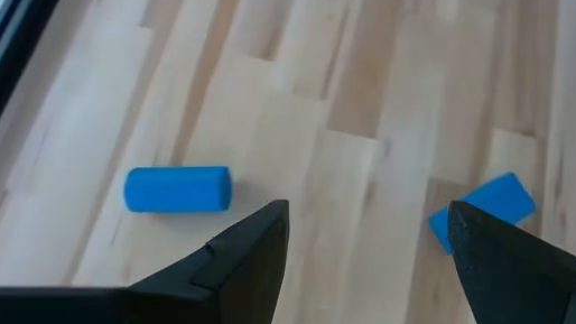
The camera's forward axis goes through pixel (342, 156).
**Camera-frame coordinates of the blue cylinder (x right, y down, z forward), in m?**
-0.113, 0.022, 0.232

